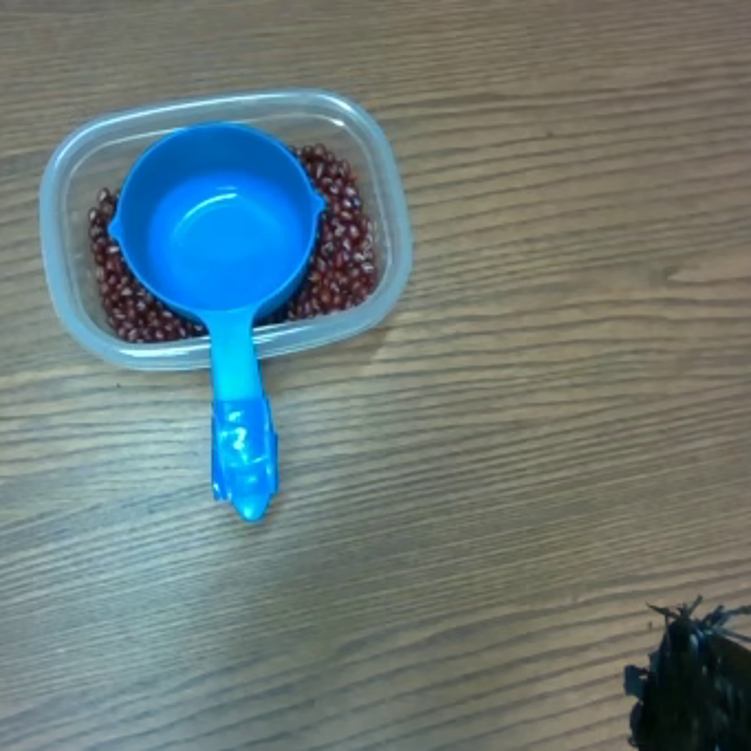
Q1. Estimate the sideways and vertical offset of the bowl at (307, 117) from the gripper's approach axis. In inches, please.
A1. 0.1 in to the left, 2.0 in up.

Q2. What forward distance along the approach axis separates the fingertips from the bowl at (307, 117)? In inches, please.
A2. 11.3 in.

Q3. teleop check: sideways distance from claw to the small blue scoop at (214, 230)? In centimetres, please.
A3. 4.9 cm to the left.

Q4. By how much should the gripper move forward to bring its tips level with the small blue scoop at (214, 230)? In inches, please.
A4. 11.2 in.

